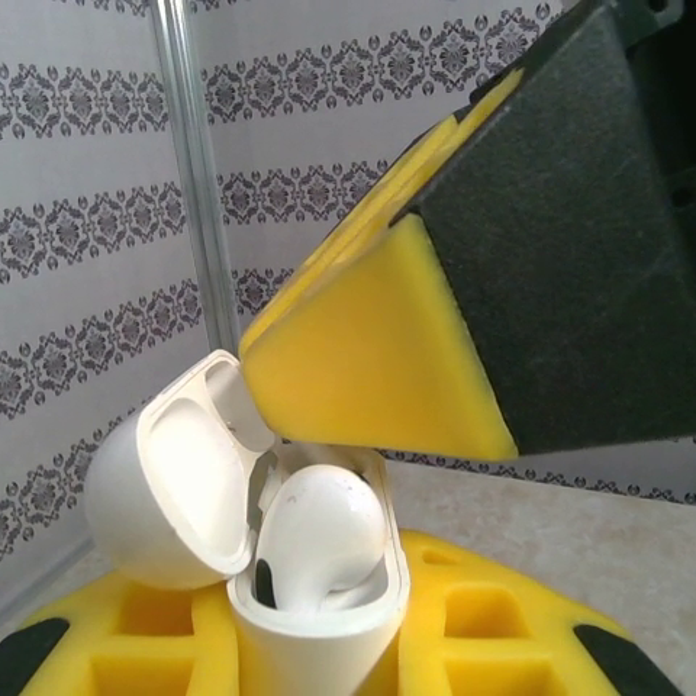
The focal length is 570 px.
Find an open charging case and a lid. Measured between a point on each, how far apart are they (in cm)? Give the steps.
Open charging case: pixel (318, 645), depth ≈ 5.7 cm
Lid: pixel (173, 486), depth ≈ 6.1 cm
Offset in the image plane ≈ 2.2 cm
Depth offset = 6.1 − 5.7 = 0.4 cm
Total distance = √(offset in the image plane² + depth offset²) = √(2.2² + 0.4²) = 2.2 cm
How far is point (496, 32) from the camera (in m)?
0.582
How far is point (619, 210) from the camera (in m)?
0.069
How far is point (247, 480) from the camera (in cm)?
7.9
